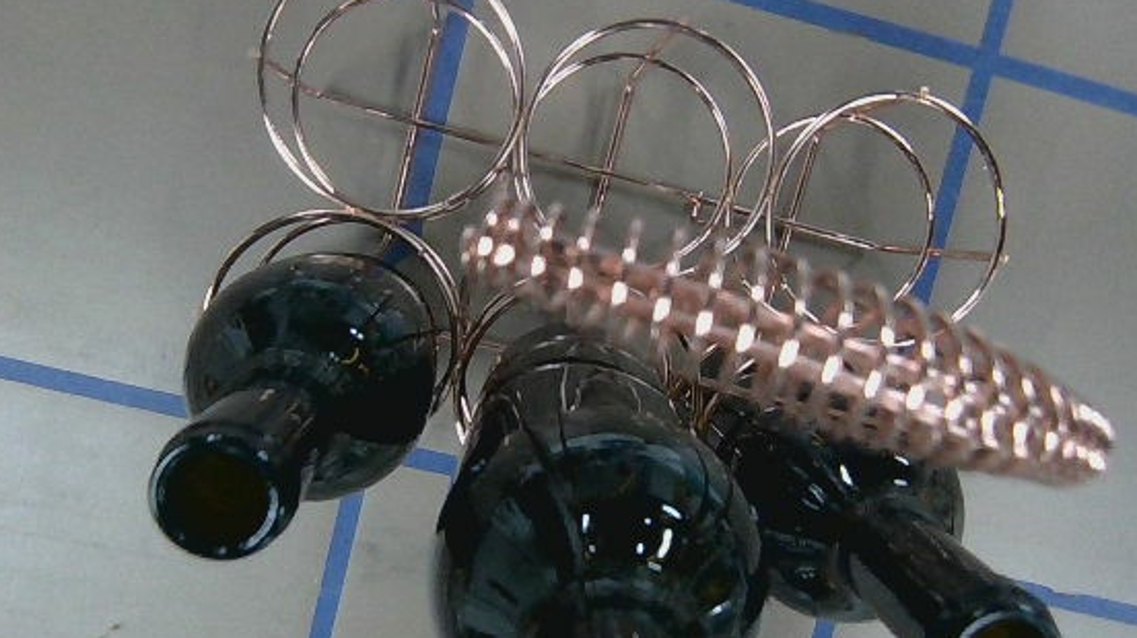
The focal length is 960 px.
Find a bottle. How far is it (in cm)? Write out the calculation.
Location: (312, 359)
Edge pixels: (185, 378), (415, 442)
Apparent span = sqrt((415 - 185)^2 + (442 - 378)^2) = 239 px
Actual span: about 6.7 cm
Depth = focal length * actual span / apparent span = 960 * 6.7 / 239 = 26.9 cm
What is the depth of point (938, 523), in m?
0.253
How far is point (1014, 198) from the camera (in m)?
0.447
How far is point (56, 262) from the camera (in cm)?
42.0
